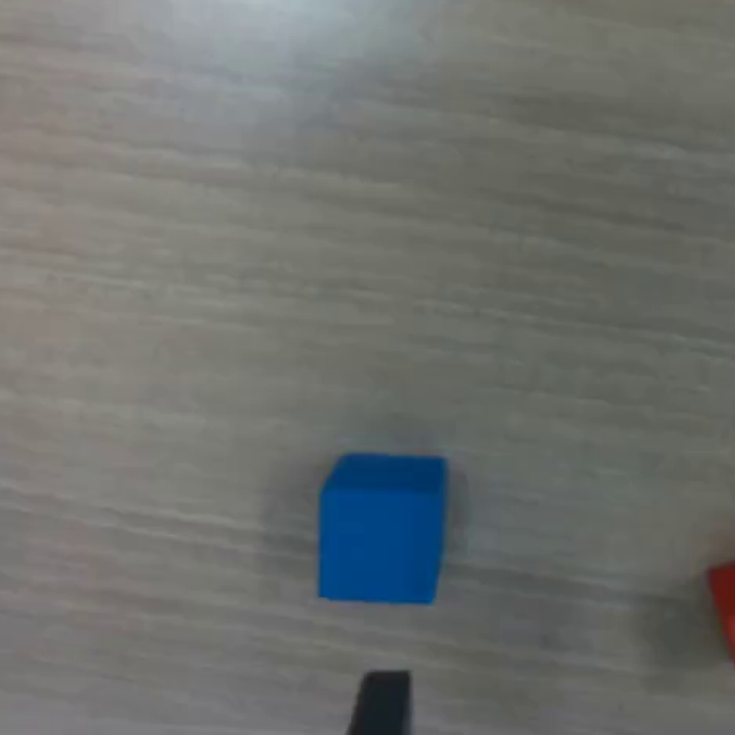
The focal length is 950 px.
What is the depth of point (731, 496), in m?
0.228
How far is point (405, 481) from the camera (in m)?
0.210
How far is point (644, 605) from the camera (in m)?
0.234
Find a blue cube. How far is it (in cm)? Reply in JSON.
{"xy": [383, 503], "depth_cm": 20.2}
